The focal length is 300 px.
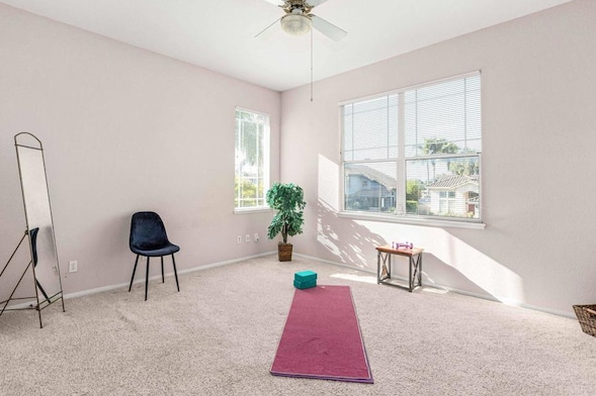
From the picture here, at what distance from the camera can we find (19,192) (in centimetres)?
297

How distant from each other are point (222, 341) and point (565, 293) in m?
3.28

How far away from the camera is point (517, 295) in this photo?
329 cm

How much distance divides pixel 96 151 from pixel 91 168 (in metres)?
0.21

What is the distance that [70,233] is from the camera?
329 centimetres

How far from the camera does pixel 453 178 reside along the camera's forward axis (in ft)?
12.3

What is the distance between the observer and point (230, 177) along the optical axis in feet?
15.9

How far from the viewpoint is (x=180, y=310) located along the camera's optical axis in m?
3.03

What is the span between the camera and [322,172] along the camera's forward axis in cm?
507

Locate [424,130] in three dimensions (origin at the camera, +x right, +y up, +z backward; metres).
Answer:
(1.63, 0.87, -3.98)

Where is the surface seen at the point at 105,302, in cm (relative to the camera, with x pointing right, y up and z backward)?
(-206, -112, -318)

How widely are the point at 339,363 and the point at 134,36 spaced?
4.03 metres

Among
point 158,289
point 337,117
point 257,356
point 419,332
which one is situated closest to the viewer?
point 257,356

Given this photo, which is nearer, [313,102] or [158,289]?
[158,289]

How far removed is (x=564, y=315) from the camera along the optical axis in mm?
3018

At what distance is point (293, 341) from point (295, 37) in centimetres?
327

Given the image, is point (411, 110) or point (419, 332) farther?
point (411, 110)

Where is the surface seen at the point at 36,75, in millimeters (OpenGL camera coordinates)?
(-2680, 1262, -3043)

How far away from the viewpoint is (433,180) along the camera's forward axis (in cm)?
391

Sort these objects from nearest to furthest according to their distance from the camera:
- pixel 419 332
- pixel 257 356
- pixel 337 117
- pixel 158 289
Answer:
pixel 257 356 < pixel 419 332 < pixel 158 289 < pixel 337 117

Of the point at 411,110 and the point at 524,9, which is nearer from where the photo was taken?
the point at 524,9

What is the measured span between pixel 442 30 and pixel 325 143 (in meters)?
2.17

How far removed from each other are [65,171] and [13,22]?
1.49 metres
